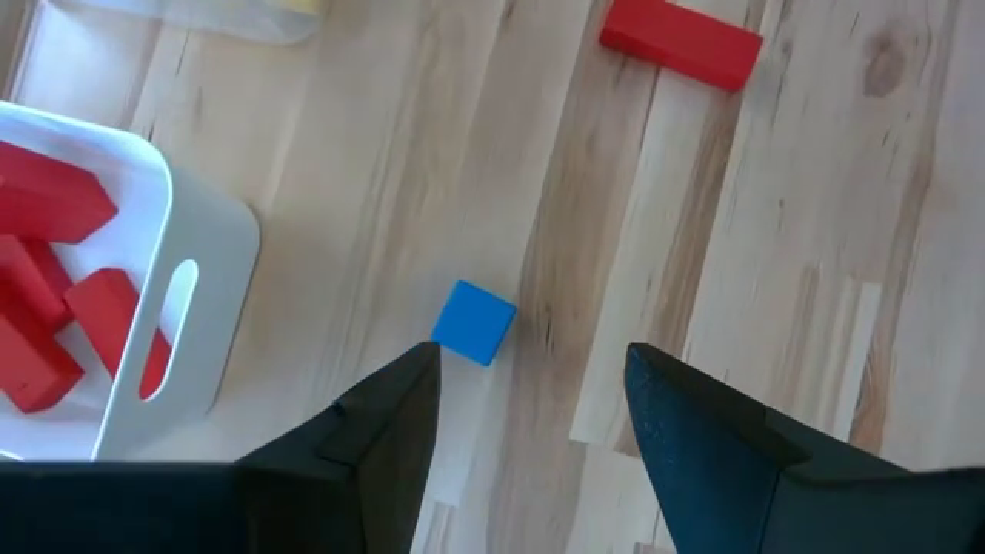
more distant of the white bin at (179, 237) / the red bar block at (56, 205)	red bar block
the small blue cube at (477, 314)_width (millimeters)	30
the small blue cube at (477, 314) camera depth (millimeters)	225
